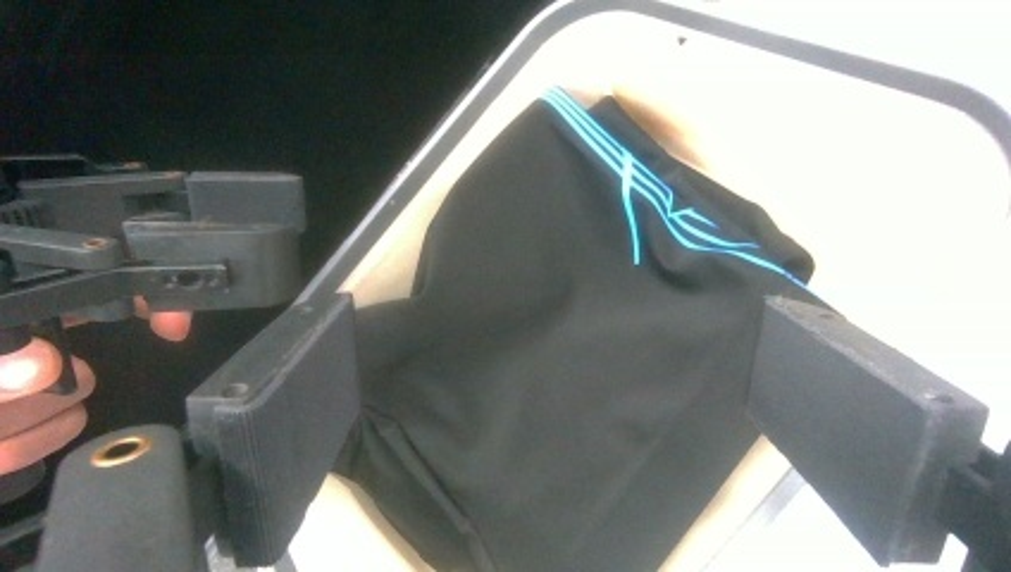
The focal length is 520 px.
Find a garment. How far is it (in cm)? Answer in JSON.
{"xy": [551, 437], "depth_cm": 21.8}
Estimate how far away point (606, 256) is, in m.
0.23
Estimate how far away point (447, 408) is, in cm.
24.4
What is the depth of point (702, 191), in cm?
23.6
